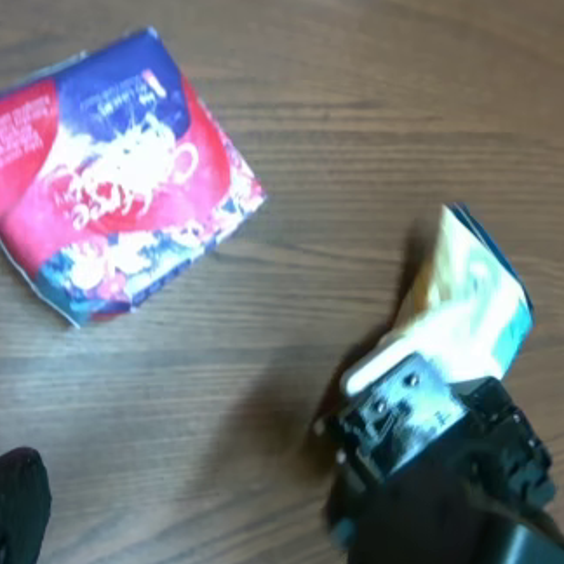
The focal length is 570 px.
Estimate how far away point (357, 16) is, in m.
0.462
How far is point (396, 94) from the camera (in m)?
0.472
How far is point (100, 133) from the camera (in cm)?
28.7
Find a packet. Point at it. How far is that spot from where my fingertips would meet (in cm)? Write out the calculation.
Where the fingertips would meet: at (326, 480), depth ≈ 9.5 cm
Packet: at (93, 166), depth ≈ 28.2 cm
Forward = object depth - fingertip depth = 28.2 - 9.5 = 18.7 cm
Right of the fingertips ≈ -11.9 cm
Down from the fingertips ≈ -9.1 cm
Distance = √(forward² + right² + down²) = √(18.7² + (-11.9)² + (-9.1)²) = 24.0 cm
